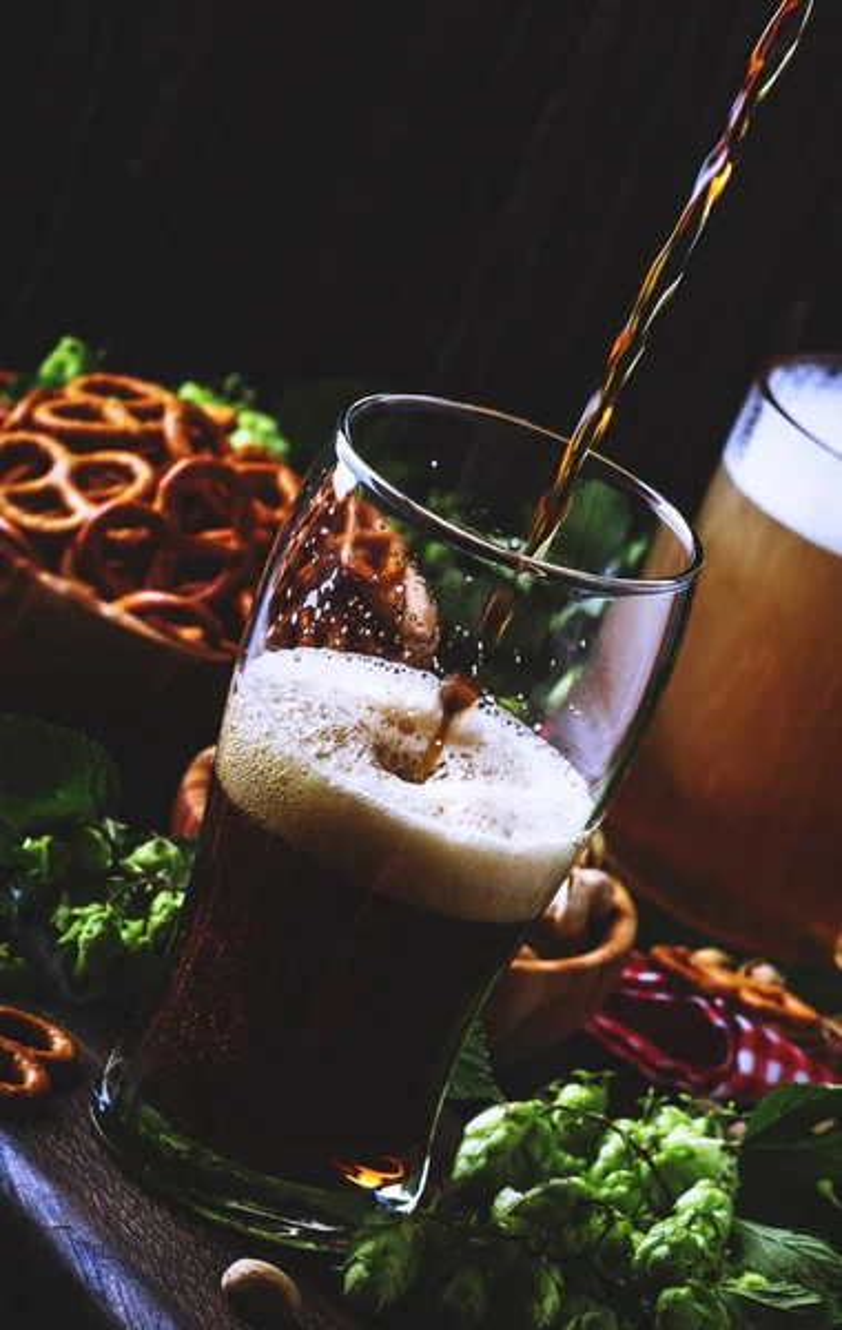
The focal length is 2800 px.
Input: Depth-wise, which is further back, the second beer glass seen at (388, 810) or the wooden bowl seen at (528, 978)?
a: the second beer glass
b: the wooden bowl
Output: b
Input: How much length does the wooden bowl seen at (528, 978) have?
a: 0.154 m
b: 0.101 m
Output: b
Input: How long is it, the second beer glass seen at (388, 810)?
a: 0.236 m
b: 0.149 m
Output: b
